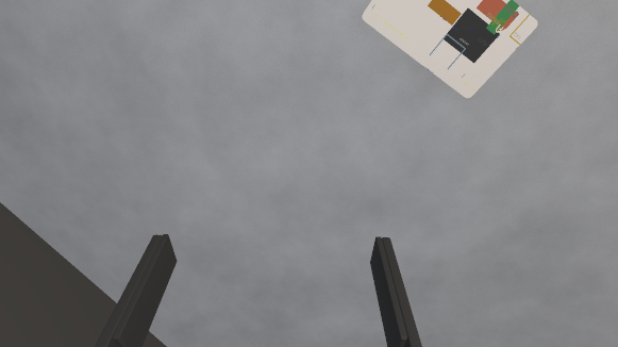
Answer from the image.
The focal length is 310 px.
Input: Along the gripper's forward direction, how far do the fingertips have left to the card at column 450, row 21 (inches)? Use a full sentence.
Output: The axial distance from the jaws to the card at column 450, row 21 is 4.6 inches.
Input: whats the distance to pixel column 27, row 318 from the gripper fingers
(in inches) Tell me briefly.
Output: Pixel column 27, row 318 lies roughly 16.4 inches from the fingertips.
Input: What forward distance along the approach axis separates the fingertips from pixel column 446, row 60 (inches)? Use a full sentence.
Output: The remaining forward travel before the fingers are even with pixel column 446, row 60 is 4.4 inches.
